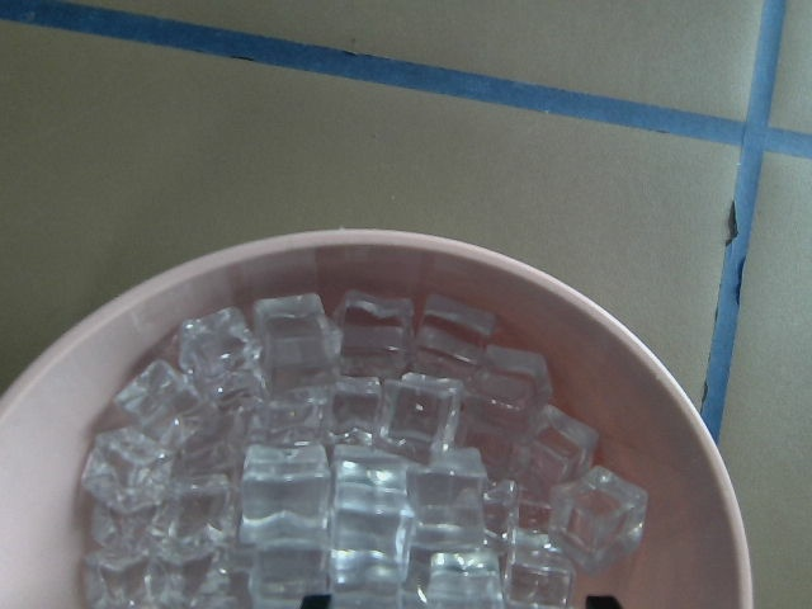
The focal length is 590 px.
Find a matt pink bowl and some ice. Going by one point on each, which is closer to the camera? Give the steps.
Matt pink bowl: pixel (689, 563), depth ~ 16.7 cm
Ice: pixel (599, 510), depth ~ 18.7 cm
Compare the depths: 16.7 < 18.7
Answer: matt pink bowl
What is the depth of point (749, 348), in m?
0.256
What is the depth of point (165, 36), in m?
0.221
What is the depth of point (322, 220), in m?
0.231
